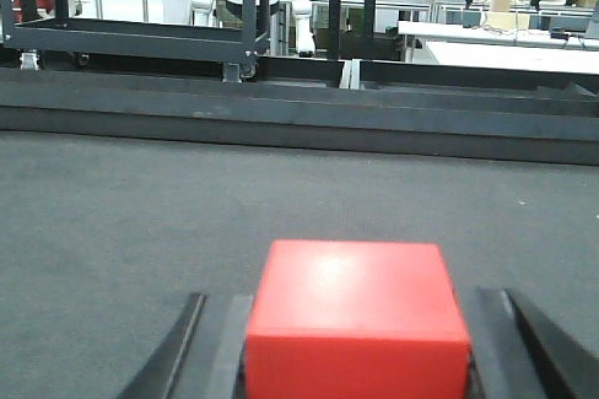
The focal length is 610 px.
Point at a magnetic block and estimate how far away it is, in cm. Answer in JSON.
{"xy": [356, 345], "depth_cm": 8.7}
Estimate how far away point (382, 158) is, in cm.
97.0
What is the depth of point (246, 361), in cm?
8.8
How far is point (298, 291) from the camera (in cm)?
9.7
